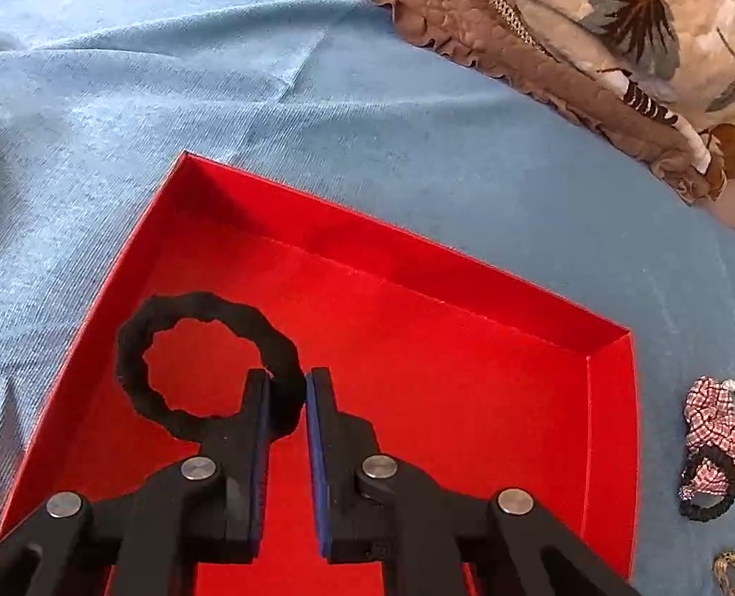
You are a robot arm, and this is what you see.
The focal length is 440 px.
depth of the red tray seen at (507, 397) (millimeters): 198
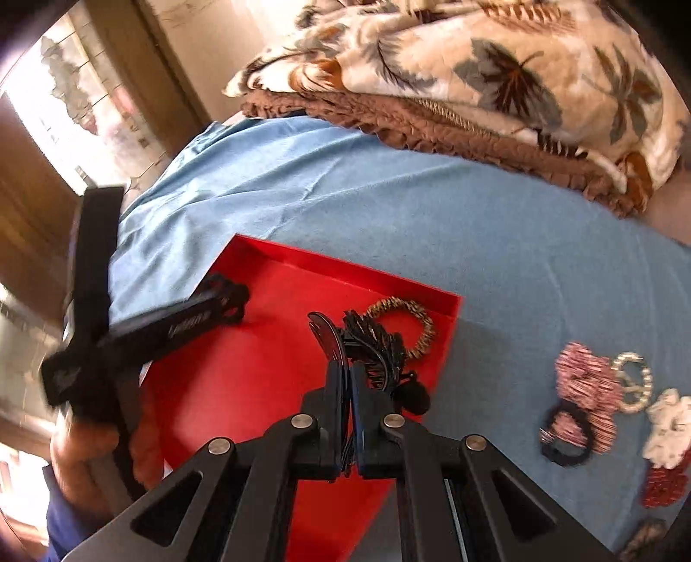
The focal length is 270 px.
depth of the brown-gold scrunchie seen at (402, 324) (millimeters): 219
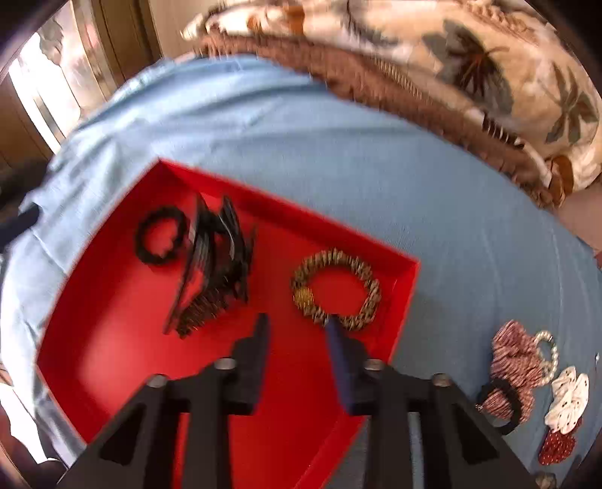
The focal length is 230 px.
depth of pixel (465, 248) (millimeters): 178
